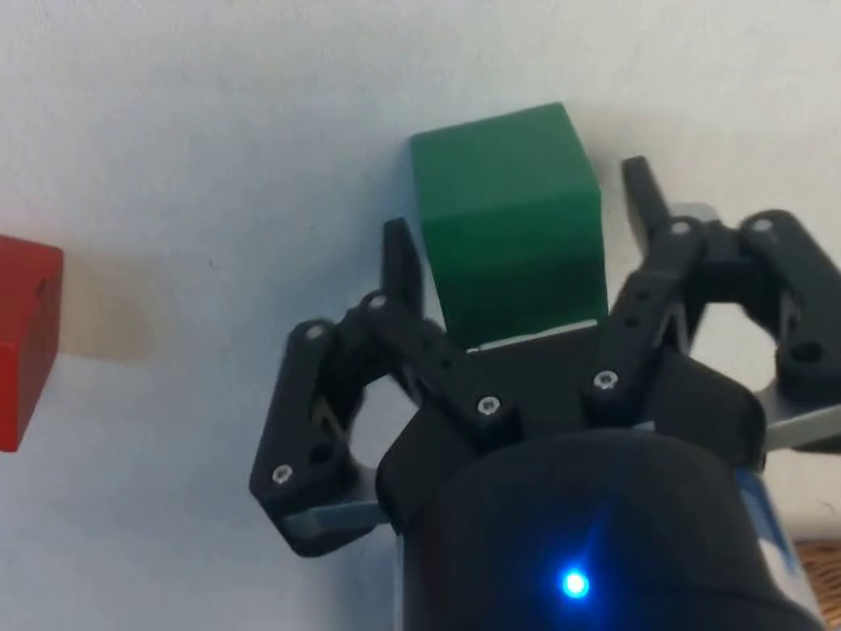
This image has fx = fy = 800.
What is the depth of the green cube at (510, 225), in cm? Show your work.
Real size: about 4.6 cm
Edge pixels: (424, 244), (599, 207)
Size in the image = sqrt((599 - 424)^2 + (244 - 207)^2) = 179 px
Depth = focal length * real size / size in the image = 800 * 4.6 / 179 = 20.6 cm
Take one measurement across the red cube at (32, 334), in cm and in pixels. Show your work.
Real size: about 5.8 cm
Edge pixels: (32, 242), (32, 416)
Size in the image = 416 - 242 = 174 px
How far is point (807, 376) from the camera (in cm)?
13.9
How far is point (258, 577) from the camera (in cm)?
39.9
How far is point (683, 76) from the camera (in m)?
0.245
